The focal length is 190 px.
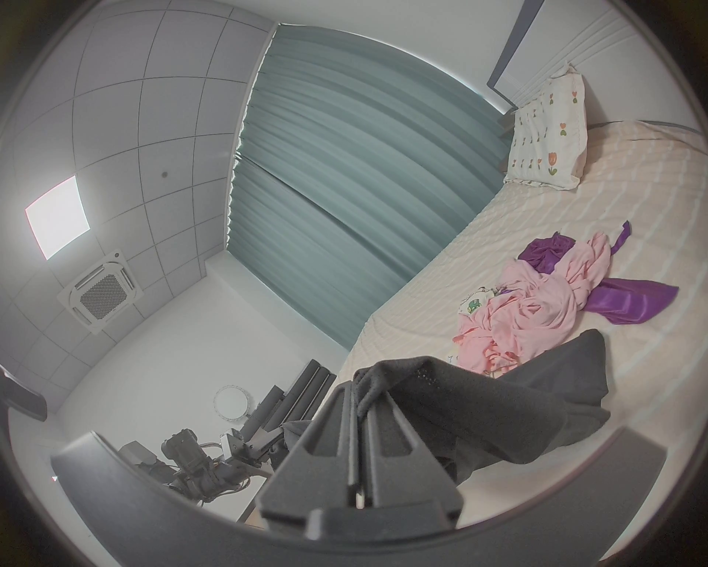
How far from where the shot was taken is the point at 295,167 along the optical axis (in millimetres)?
1722

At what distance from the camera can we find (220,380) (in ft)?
7.21

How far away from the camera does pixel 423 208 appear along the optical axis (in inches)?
58.12

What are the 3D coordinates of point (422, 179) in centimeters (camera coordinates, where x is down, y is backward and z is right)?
(-82.7, -136.1, 54.9)

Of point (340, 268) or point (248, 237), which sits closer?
point (340, 268)

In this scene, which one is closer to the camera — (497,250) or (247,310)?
(497,250)

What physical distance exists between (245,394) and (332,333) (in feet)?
5.21

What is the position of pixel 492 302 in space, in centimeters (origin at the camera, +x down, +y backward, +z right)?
(4.6, -40.8, 34.4)

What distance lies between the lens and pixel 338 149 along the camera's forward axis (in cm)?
147.2

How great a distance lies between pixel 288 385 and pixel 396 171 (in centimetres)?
302.1

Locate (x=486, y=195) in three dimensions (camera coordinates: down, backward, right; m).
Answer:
(-0.684, -1.216, 1.032)

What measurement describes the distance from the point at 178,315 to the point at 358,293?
2.89 metres

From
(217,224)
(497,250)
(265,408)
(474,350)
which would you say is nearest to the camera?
(474,350)

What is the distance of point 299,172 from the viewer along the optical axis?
173.2 centimetres

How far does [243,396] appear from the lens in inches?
87.31

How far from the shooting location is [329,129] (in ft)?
4.58

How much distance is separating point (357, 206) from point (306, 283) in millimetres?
1309

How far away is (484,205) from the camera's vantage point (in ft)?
4.12

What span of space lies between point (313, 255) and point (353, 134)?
4.475ft

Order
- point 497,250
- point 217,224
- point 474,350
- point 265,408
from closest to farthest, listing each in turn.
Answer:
point 474,350 < point 497,250 < point 265,408 < point 217,224

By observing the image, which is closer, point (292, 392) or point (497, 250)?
point (497, 250)

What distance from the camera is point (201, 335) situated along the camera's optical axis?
7.869 ft

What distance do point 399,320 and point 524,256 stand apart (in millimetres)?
804
